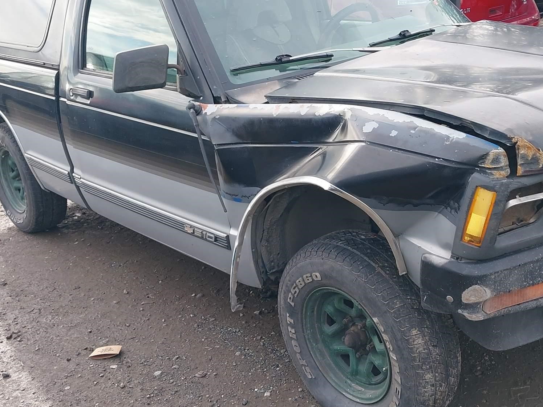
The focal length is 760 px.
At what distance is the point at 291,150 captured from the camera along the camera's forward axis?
9.76 feet

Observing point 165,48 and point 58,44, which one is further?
point 58,44

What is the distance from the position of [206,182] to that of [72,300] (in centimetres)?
169

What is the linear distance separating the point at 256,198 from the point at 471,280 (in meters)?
1.00

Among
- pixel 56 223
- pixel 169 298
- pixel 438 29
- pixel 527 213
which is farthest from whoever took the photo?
pixel 56 223

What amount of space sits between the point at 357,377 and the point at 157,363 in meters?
1.18

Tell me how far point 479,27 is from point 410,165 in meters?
1.68

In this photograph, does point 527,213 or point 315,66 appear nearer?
point 527,213

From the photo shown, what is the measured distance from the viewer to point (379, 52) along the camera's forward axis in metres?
3.50

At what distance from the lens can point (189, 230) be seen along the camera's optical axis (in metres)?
3.76

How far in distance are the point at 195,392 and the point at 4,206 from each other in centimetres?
311

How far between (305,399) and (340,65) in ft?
4.93

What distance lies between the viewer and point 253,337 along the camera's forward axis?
3.98 metres

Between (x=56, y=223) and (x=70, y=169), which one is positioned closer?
(x=70, y=169)

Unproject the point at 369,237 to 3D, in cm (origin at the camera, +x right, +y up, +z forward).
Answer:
(38, -13, 294)

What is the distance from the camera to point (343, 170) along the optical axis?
2709mm

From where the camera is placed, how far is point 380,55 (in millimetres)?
3428

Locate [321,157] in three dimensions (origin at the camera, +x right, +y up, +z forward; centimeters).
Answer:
(19, 17, 283)

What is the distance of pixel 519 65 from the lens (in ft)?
9.99

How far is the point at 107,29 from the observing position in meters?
4.06

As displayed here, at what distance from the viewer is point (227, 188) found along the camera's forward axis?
336cm

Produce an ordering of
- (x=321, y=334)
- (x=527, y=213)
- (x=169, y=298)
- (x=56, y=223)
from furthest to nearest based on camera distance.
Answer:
(x=56, y=223) → (x=169, y=298) → (x=321, y=334) → (x=527, y=213)

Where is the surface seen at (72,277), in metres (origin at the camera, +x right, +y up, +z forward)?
(-1.27, -0.47, 5.07)
